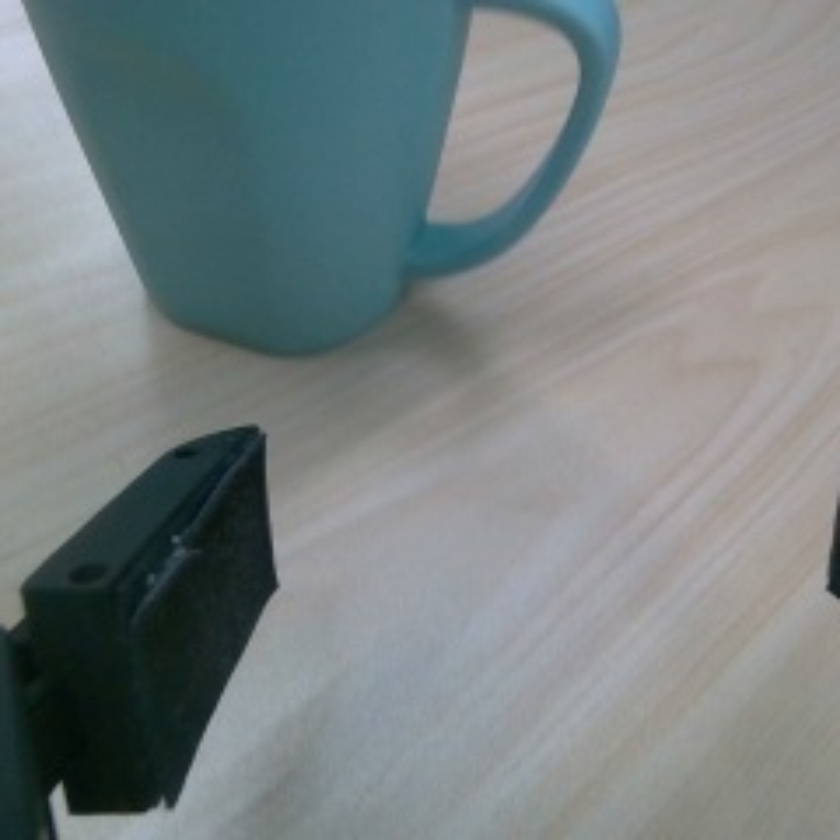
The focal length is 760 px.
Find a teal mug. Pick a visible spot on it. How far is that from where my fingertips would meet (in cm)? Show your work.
Where the fingertips would meet: pixel (548, 463), depth ≈ 11.2 cm
Teal mug: pixel (260, 110), depth ≈ 12.9 cm
Forward = object depth − fingertip depth = 12.9 − 11.2 = 1.7 cm
Right of the fingertips ≈ -4.8 cm
Down from the fingertips ≈ -5.9 cm
Distance = √(forward² + right² + down²) = √(1.7² + (-4.8)² + (-5.9)²) = 7.8 cm
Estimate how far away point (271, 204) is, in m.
0.146
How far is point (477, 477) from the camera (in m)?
0.175
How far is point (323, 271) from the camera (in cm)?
16.5
